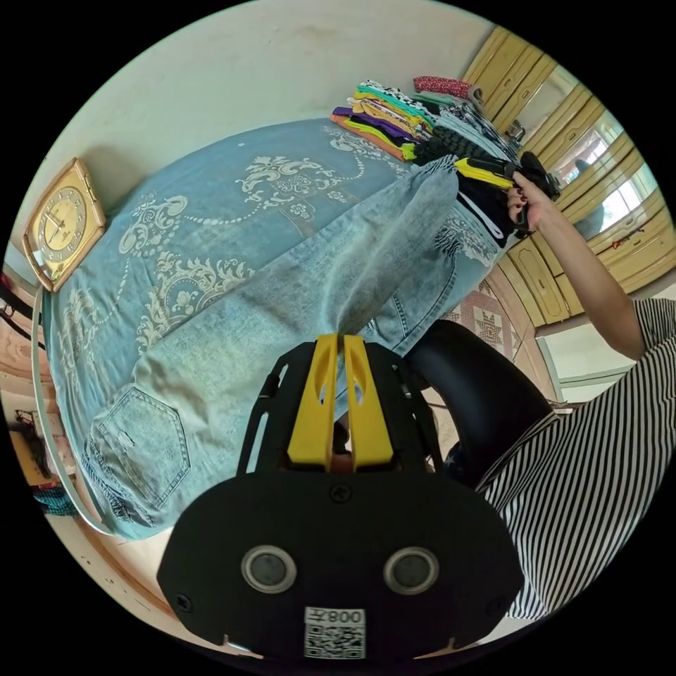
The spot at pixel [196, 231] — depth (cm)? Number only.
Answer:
34.4
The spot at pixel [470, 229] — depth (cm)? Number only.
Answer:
49.7
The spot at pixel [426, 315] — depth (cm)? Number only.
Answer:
37.5
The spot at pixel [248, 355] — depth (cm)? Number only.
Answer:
28.5
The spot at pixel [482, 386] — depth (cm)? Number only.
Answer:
31.5
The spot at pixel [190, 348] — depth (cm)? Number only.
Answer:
26.2
